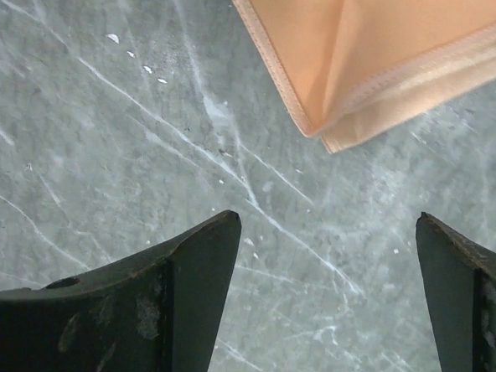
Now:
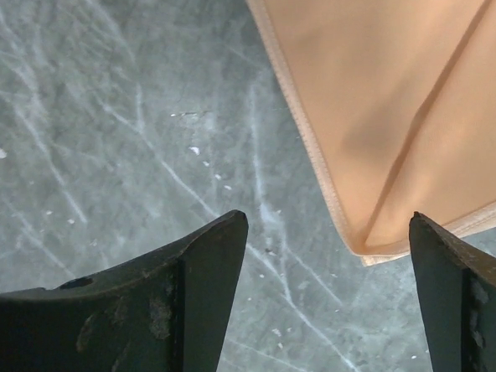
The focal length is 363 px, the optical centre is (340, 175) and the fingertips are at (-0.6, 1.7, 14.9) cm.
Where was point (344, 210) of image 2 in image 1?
[297, 94]
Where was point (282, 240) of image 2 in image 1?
[236, 137]
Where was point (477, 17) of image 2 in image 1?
out of view
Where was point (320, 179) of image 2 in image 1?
[266, 60]
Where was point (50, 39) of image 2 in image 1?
out of view
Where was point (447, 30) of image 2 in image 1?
out of view
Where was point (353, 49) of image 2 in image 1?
out of view
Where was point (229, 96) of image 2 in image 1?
out of view
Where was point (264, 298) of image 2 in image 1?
[228, 206]
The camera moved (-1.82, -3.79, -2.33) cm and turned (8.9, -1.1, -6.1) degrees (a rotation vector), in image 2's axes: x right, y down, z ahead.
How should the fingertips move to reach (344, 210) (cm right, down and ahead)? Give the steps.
Same point in image 1: (297, 94)
Lens distortion: small
With the camera's turn undone = (297, 94) rotated by (-8.9, 1.1, 6.1) degrees = (311, 148)
Shift in y = 148 − 210 = -62 px
Pixels from centre = 148 − 175 = -27 px
Depth = (focal length × move down − pixels from centre × move ahead) / shift = (363 × (-3.79) − (-27) × (-2.33)) / (-62) = (-1375.77 − 62.91) / (-62) = -1438.68 / (-62) = 23.2 cm
Right of the camera = (x − centre x) × depth / focal length = (344 − 340) × 23.2 / 363 = 0.3 cm
Down from the camera = (y − centre y) × depth / focal length = (210 − 175) × 23.2 / 363 = 2.2 cm
Offset = (right, down, depth) − fingertips = (0.3, 2.2, 23.2) − (-0.6, 1.7, 14.9) = (0.9, 0.5, 8.3) cm
Between the fingers? no
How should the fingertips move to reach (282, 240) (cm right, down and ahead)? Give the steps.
Same point in image 1: (236, 137)
Lens distortion: small
With the camera's turn undone = (236, 137) rotated by (-8.9, 1.1, 6.1) degrees = (246, 183)
Shift in y = 183 − 240 = -57 px
Pixels from centre = 183 − 175 = 8 px
Depth = (focal length × move down − pixels from centre × move ahead) / shift = (363 × (-3.79) − 8 × (-2.33)) / (-57) = (-1375.77 − (-18.64)) / (-57) = -1357.13 / (-57) = 23.8 cm
Right of the camera = (x − centre x) × depth / focal length = (282 − 340) × 23.8 / 363 = -3.8 cm
Down from the camera = (y − centre y) × depth / focal length = (240 − 175) × 23.8 / 363 = 4.3 cm
Offset = (right, down, depth) − fingertips = (-3.8, 4.3, 23.8) − (-0.6, 1.7, 14.9) = (-3.2, 2.6, 8.9) cm
Between the fingers? no
